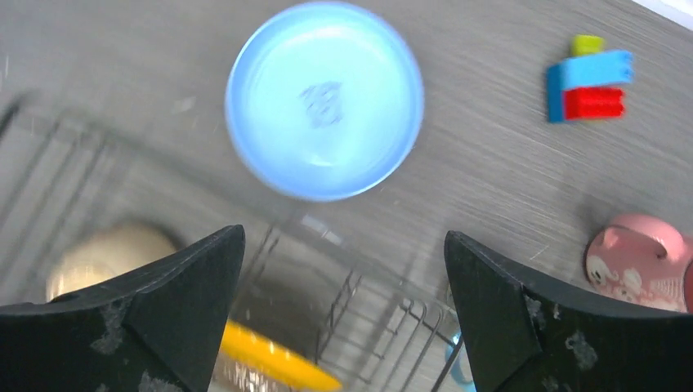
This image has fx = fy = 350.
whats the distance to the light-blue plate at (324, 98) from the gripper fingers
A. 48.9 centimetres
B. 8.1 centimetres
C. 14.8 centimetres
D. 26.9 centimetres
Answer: D
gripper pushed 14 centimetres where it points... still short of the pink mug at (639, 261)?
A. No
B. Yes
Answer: A
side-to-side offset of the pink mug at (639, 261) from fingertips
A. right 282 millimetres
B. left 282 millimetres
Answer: A
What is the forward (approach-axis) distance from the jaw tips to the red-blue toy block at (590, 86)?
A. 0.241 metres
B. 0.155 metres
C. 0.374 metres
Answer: A
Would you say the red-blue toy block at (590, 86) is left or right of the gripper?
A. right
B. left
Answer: A
